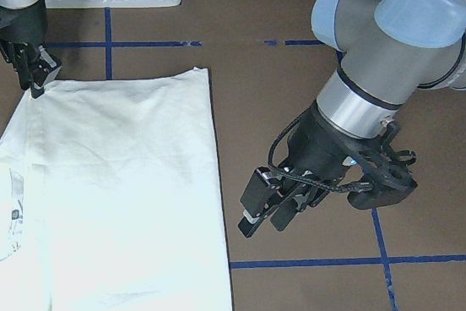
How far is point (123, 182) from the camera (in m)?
0.880
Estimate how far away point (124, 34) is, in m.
1.013
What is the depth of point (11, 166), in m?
0.892
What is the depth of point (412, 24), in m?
0.521
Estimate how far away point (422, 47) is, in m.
0.527
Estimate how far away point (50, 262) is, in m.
0.824
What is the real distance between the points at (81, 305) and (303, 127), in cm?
38.0
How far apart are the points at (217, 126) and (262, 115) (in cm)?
7.9
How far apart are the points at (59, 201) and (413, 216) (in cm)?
53.7
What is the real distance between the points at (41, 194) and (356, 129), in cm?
47.0
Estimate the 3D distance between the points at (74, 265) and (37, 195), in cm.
12.1
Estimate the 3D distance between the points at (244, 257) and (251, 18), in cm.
44.7
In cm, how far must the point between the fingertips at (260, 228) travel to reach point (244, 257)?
13.0
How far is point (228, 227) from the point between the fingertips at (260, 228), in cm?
13.6
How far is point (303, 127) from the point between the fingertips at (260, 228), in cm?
16.1
